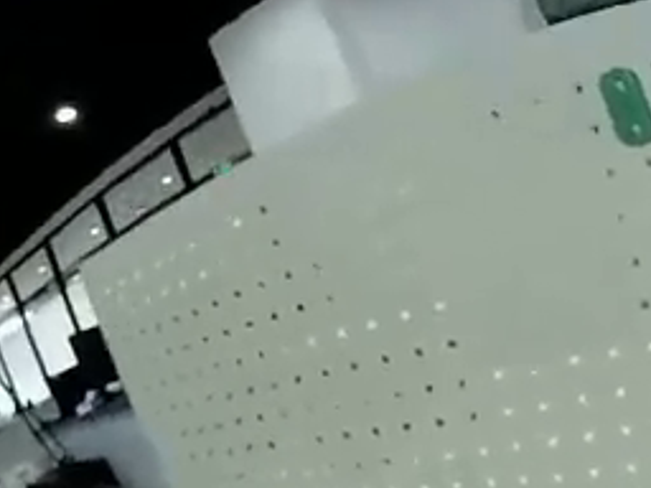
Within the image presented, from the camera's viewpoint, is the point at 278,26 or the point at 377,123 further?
the point at 278,26

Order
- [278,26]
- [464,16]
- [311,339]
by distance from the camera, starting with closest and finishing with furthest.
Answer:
1. [311,339]
2. [464,16]
3. [278,26]

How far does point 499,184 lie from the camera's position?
31.2cm

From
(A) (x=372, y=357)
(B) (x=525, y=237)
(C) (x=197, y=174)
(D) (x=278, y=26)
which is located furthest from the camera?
(C) (x=197, y=174)

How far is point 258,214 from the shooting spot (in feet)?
1.308

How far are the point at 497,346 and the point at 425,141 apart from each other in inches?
5.35

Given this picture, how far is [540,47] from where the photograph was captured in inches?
11.24

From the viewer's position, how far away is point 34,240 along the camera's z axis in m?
5.092

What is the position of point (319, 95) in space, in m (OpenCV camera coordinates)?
(-0.022, -0.783, 2.736)

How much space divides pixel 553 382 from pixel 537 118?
0.161 m

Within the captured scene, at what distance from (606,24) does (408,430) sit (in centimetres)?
30.3

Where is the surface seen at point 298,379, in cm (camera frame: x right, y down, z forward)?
(-2.0, 10.5, 40.7)

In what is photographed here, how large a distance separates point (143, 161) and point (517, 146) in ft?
14.392

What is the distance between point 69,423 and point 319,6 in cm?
257.5

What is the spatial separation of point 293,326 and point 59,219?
5.220 metres

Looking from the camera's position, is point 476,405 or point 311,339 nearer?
point 476,405

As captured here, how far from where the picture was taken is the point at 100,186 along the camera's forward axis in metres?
4.592

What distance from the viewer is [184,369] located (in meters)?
0.465

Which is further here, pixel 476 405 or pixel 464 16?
pixel 464 16

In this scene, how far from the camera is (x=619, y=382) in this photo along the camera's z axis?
28.8cm

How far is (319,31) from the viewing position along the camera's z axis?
2.701m

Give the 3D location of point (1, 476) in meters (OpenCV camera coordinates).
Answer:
(-2.968, 1.966, 3.902)

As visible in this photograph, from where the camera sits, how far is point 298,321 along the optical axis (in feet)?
1.298
